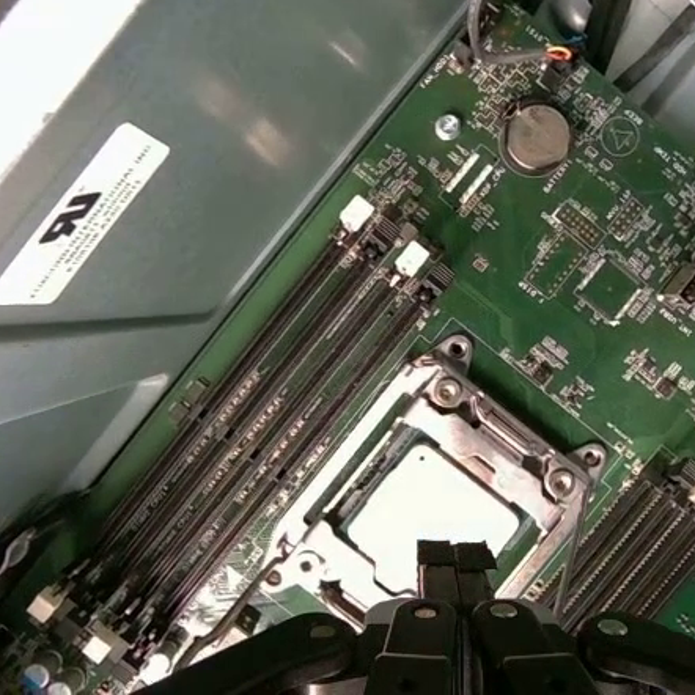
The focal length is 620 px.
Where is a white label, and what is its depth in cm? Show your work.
Pixel: (65, 239)
Opposite edges: (15, 304), (146, 134)
Apparent size = √((146 − 15)² + (304 − 134)²) = 215 px
Real size ≈ 3.0 cm
Distance from the camera = focal length × real size / apparent size = 620 × 3.0 / 215 = 8.7 cm
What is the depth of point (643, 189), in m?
0.198
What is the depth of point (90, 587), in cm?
19.1
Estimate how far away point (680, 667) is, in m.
0.094
